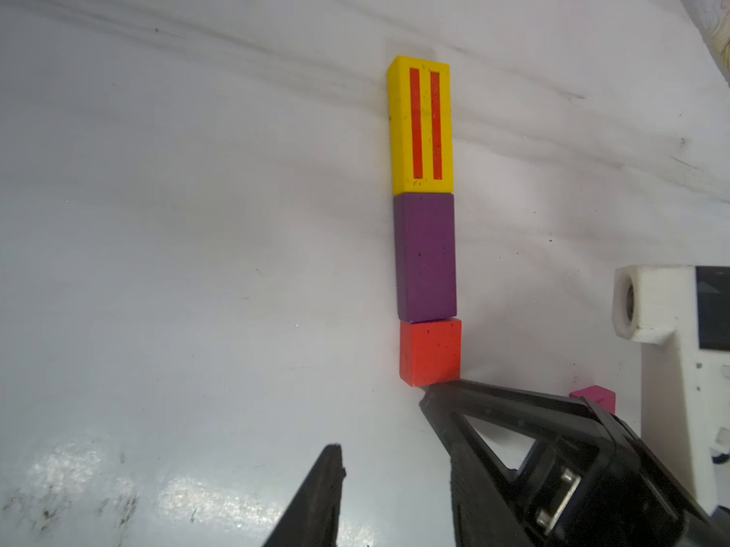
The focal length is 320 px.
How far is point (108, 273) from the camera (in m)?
0.123
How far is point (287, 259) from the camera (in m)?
0.148
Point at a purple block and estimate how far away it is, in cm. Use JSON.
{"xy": [425, 255], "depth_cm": 15.9}
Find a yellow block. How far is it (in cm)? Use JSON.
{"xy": [419, 79], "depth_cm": 15.2}
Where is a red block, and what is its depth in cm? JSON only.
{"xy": [429, 359], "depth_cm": 16.3}
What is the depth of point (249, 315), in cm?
14.4
